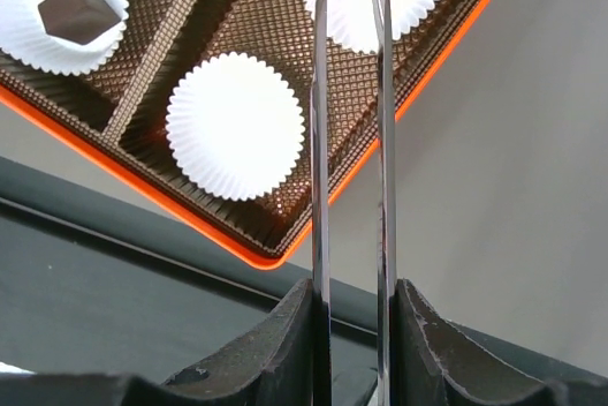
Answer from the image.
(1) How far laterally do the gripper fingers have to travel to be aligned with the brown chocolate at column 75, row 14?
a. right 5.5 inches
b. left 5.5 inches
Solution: b
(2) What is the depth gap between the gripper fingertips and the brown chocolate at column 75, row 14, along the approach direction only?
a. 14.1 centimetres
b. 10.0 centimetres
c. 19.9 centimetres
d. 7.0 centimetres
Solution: a
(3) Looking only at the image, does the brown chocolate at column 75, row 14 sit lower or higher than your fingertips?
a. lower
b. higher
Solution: b
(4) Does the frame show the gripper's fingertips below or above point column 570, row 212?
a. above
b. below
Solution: b
